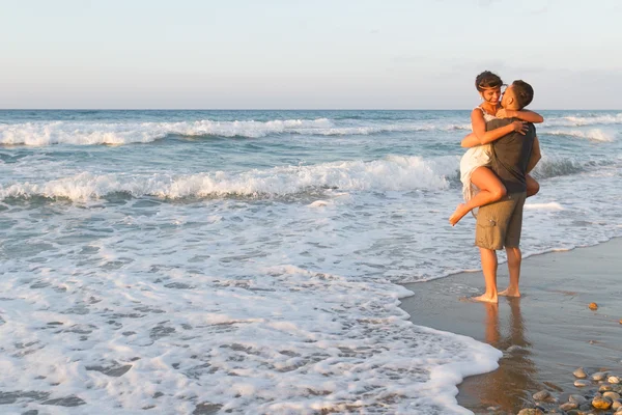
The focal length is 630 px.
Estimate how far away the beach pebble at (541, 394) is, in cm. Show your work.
Endpoints: (533, 399), (549, 392)
Actual size ≈ 8.9 cm
Size in the image = √((549 - 533)² + (399 - 392)²) = 17 px
Distance = focal length · actual size / size in the image = 630 · 8.9 / 17 = 329.8 cm
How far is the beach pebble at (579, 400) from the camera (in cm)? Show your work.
Endpoints: (568, 397), (587, 401)
Actual size ≈ 10.2 cm
Size in the image = √((587 - 568)² + (401 - 397)²) = 19 px
Distance = focal length · actual size / size in the image = 630 · 10.2 / 19 = 338.2 cm
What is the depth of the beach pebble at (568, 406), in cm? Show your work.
Endpoints: (559, 408), (577, 404)
Actual size ≈ 9.6 cm
Size in the image = √((577 - 559)² + (408 - 404)²) = 18 px
Distance = focal length · actual size / size in the image = 630 · 9.6 / 18 = 336.0 cm
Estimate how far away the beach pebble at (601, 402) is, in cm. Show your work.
Endpoints: (591, 402), (612, 404)
Actual size ≈ 10.7 cm
Size in the image = √((612 - 591)² + (404 - 402)²) = 21 px
Distance = focal length · actual size / size in the image = 630 · 10.7 / 21 = 321.0 cm
